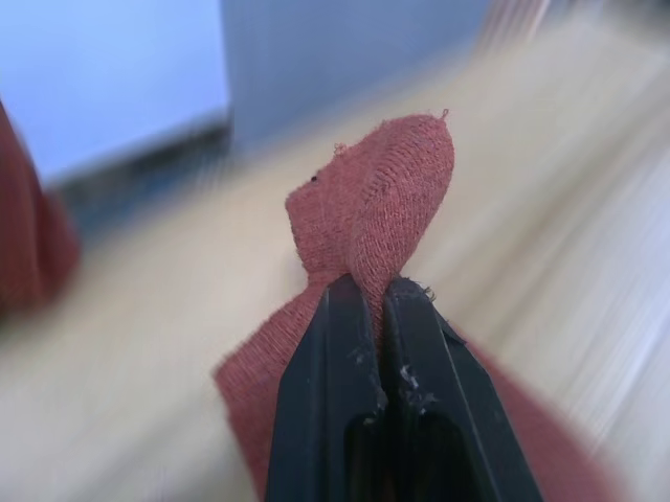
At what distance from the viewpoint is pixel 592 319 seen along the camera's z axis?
0.527 feet

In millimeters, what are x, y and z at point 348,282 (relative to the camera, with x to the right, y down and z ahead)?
(3, 7, 87)

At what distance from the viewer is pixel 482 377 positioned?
66 millimetres

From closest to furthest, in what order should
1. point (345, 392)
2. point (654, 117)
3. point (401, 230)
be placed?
point (345, 392) < point (401, 230) < point (654, 117)

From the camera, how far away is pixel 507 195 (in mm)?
202

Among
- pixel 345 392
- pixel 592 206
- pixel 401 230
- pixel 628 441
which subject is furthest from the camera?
pixel 592 206

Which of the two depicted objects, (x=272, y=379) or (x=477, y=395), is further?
(x=272, y=379)

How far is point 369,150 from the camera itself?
0.10 m

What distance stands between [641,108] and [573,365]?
0.801ft

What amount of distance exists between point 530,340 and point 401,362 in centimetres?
10.6

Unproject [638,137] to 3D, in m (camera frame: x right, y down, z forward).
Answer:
(0.197, -0.072, 0.261)

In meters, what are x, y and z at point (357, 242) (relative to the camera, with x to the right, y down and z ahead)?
(0.005, -0.001, 0.089)

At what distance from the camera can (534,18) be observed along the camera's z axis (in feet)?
1.13

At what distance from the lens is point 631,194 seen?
0.22 meters

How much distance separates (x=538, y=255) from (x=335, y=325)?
13.9 centimetres

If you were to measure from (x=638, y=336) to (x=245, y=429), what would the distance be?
0.15 m

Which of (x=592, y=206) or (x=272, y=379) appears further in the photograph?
(x=592, y=206)

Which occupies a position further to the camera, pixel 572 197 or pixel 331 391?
pixel 572 197

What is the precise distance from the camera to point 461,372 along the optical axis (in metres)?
0.07

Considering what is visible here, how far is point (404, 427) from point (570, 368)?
113 mm

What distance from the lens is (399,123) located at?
0.316 feet

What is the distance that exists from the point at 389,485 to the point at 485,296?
0.361 feet

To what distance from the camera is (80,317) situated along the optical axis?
0.13m
